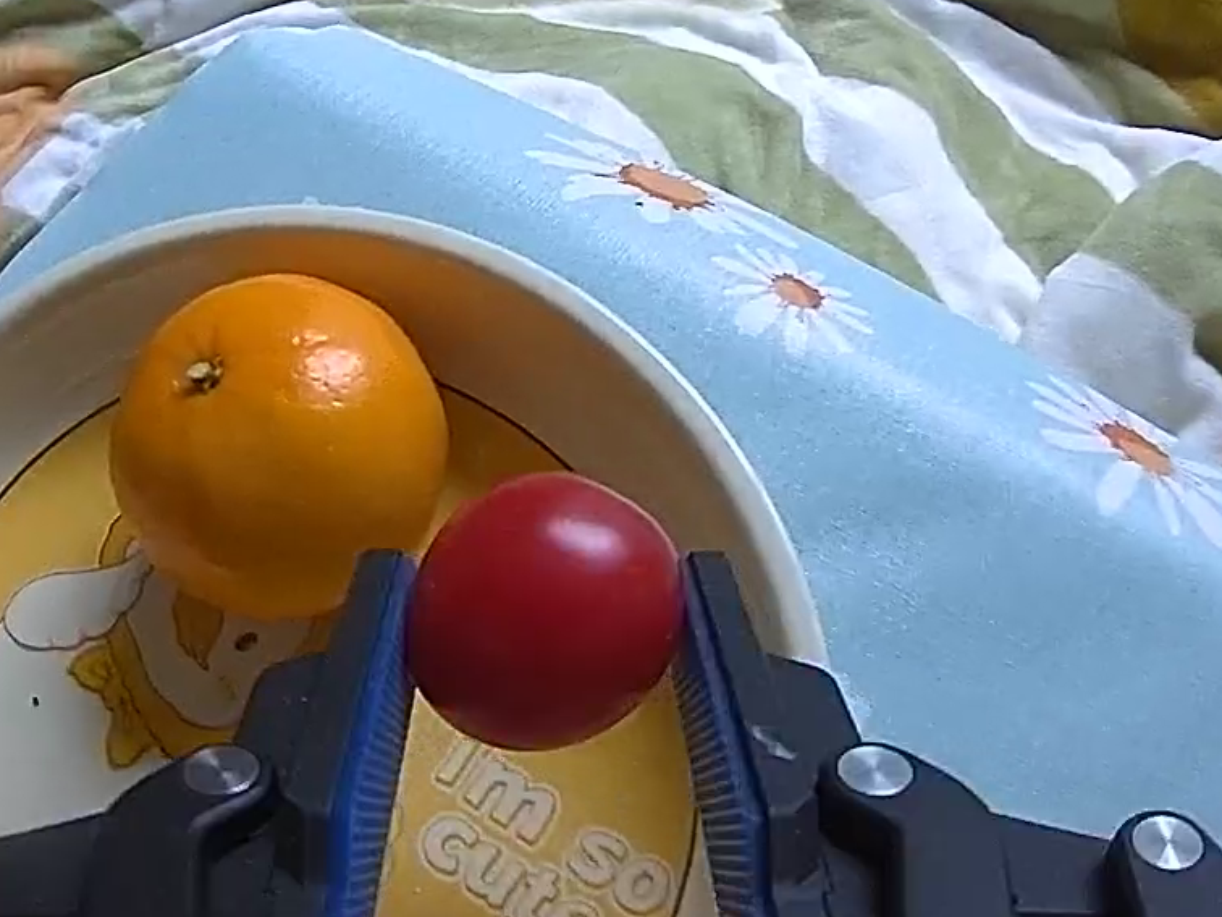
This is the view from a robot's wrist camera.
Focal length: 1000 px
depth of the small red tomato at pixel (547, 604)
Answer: 10.3 cm
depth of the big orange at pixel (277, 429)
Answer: 14.3 cm
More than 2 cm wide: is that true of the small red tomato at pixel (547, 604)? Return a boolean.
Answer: true
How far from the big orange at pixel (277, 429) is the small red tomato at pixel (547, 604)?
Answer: 5.8 cm
